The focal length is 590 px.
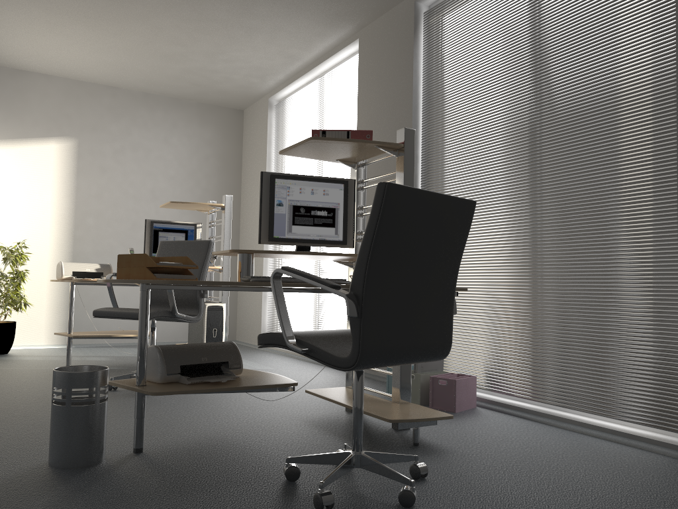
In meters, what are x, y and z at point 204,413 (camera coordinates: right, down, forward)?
(-0.75, 0.89, 3.29)

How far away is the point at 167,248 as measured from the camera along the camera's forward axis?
443cm

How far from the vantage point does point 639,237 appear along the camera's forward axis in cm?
290

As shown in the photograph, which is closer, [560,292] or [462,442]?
[462,442]

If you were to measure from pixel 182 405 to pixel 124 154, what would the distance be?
4.24m

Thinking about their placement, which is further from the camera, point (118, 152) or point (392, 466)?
point (118, 152)

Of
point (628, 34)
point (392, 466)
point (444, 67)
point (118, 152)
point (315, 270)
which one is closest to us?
point (392, 466)

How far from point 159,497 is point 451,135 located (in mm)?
3076

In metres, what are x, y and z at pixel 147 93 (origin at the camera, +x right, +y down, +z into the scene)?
(-2.29, -1.92, 7.00)

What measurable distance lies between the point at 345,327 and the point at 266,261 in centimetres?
172

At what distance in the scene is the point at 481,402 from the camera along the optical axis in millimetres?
3659

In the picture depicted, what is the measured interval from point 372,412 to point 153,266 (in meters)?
1.20

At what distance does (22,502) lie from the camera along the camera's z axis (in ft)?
6.22

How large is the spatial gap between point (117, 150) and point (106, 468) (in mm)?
5250

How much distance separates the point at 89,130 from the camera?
6.66m

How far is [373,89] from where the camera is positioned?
495 cm

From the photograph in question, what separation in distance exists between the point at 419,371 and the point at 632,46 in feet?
7.15

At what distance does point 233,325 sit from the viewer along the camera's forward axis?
7436mm

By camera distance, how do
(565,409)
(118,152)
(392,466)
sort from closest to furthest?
(392,466), (565,409), (118,152)

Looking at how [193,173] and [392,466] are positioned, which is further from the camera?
[193,173]

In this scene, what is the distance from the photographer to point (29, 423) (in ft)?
9.67

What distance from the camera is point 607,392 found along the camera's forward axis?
118 inches

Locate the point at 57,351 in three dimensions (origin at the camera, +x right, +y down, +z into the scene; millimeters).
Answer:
(-2889, 997, 6036)
